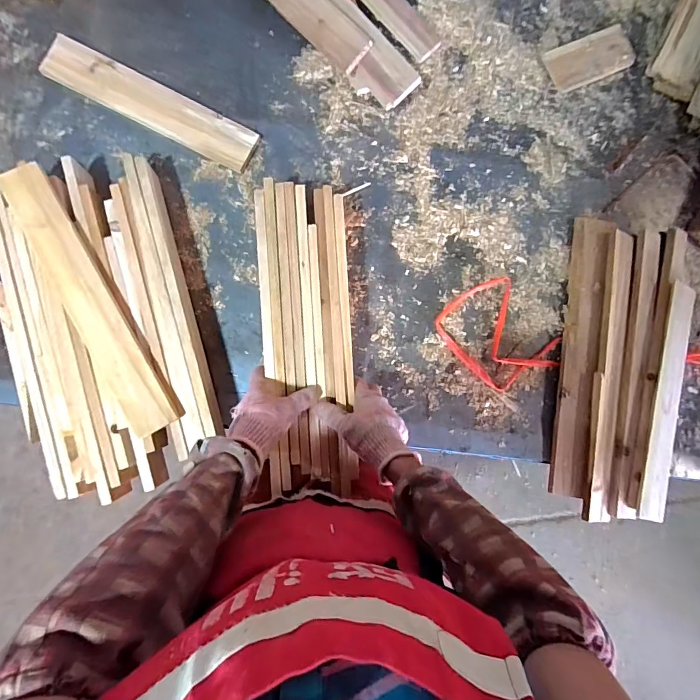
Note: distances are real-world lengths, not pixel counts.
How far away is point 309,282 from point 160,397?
0.26 metres

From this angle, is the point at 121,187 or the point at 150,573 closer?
the point at 150,573

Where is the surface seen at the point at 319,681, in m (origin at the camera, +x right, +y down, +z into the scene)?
(-0.015, 0.170, 0.201)

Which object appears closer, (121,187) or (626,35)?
(121,187)

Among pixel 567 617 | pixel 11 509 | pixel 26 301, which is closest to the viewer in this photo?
pixel 567 617

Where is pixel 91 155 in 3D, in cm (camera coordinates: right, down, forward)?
(-41.2, -31.0, 62.5)

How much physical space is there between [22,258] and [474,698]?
27.61 inches

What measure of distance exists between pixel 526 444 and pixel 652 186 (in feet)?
1.71

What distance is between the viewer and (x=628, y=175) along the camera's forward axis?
0.71 metres

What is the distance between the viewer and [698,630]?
1.26 metres

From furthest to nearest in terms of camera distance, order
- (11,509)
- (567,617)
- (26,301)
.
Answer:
(11,509) → (26,301) → (567,617)

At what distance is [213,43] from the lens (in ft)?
2.17

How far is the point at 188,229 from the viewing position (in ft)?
2.11

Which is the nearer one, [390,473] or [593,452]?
[390,473]

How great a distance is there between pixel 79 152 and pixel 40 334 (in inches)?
11.81

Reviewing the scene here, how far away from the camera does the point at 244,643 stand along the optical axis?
193 mm

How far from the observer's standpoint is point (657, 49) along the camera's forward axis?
0.71 m

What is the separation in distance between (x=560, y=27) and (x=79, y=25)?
838mm

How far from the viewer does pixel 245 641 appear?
0.19 metres

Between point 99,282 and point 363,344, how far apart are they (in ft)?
1.30

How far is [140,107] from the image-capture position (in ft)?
2.06

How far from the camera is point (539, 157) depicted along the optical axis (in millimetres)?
705

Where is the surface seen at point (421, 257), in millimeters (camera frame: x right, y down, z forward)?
(122, -158, 671)
